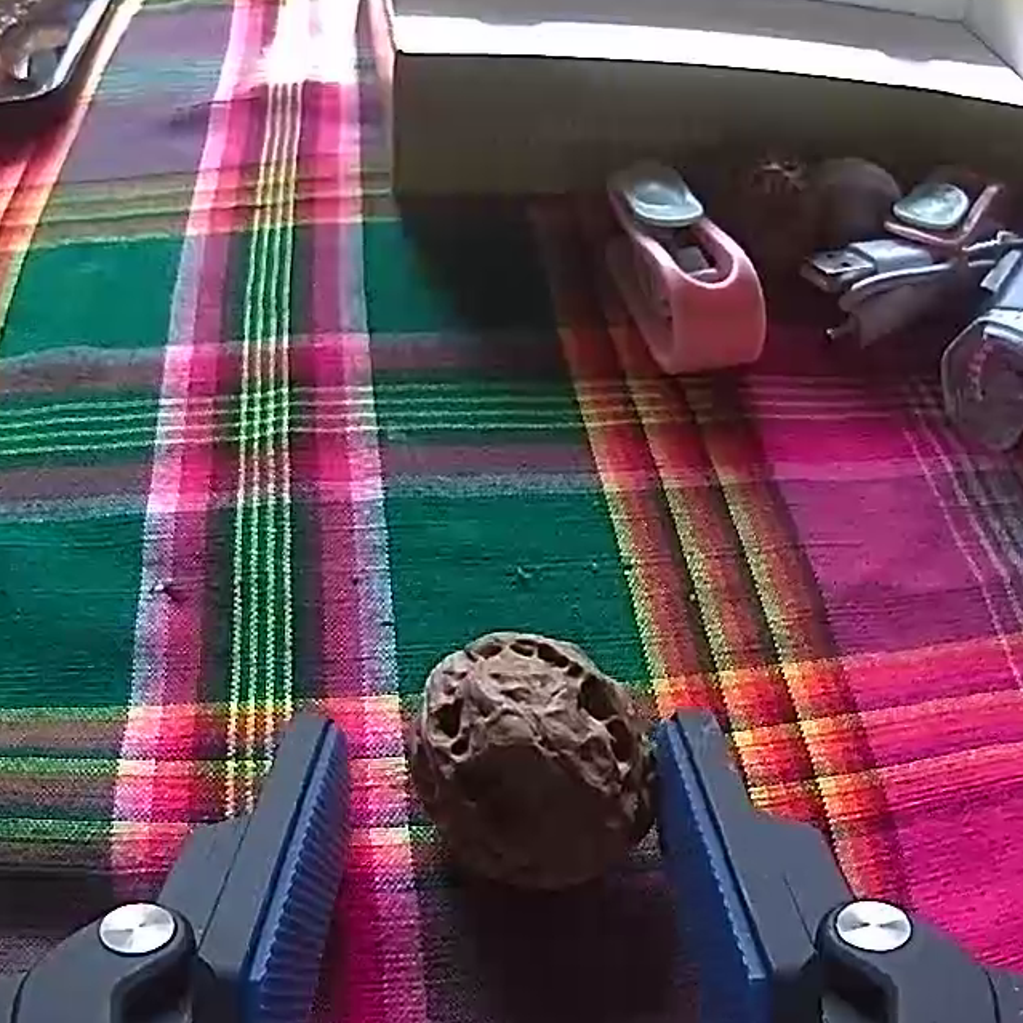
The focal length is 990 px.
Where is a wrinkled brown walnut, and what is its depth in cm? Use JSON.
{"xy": [532, 761], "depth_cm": 10.6}
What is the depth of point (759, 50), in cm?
28.8
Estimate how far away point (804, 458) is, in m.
0.17
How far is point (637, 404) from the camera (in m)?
0.18
